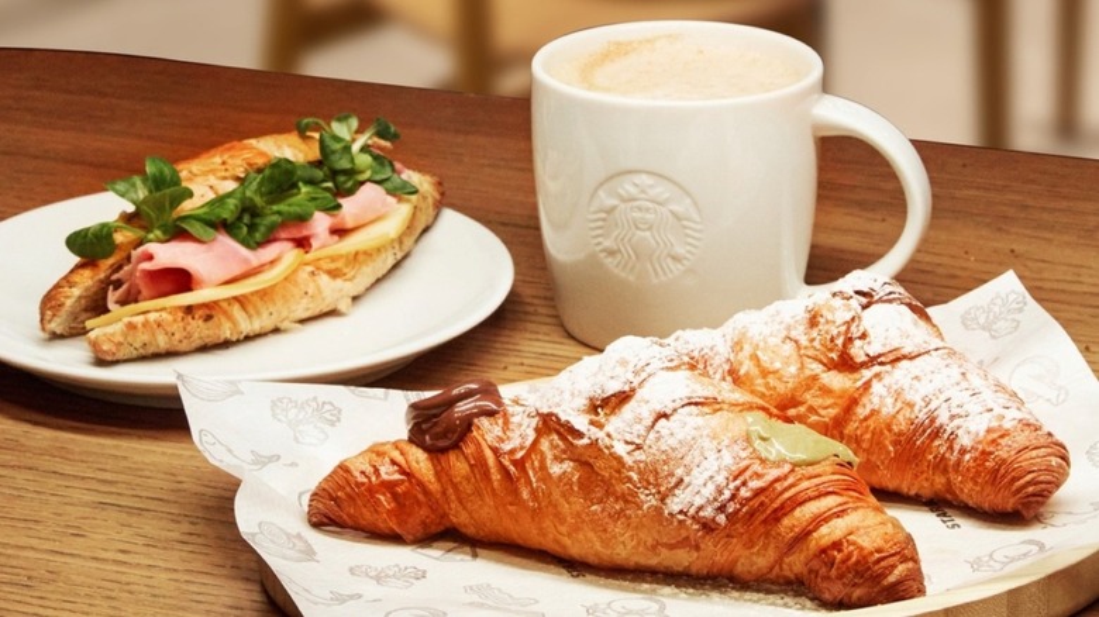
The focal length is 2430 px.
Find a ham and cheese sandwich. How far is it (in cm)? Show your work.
Pixel: (243, 241)
Edge pixels: (40, 317), (426, 173)
Size in the image = sqrt((426 - 40)^2 + (317 - 173)^2) = 412 px
Real size ≈ 13.7 cm
Distance from the camera = focal length * real size / size in the image = 2430 * 13.7 / 412 = 80.8 cm
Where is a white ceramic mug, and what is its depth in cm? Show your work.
Pixel: (689, 176)
Edge pixels: (537, 196), (915, 151)
Size in the image = sqrt((915 - 537)^2 + (196 - 151)^2) = 381 px
Real size ≈ 12.1 cm
Distance from the camera = focal length * real size / size in the image = 2430 * 12.1 / 381 = 77.2 cm
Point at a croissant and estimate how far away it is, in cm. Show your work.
Pixel: (637, 486)
Edge pixels: (337, 465), (903, 528)
Size in the image = sqrt((903 - 337)^2 + (528 - 465)^2) = 569 px
Real size ≈ 15.1 cm
Distance from the camera = focal length * real size / size in the image = 2430 * 15.1 / 569 = 64.5 cm
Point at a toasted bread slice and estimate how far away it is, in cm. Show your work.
Pixel: (241, 309)
Edge pixels: (47, 331), (438, 202)
Size in the image = sqrt((438 - 47)^2 + (331 - 202)^2) = 412 px
Real size ≈ 13.5 cm
Distance from the camera = focal length * real size / size in the image = 2430 * 13.5 / 412 = 79.6 cm
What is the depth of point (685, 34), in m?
0.82
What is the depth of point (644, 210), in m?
0.76
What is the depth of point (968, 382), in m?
0.67
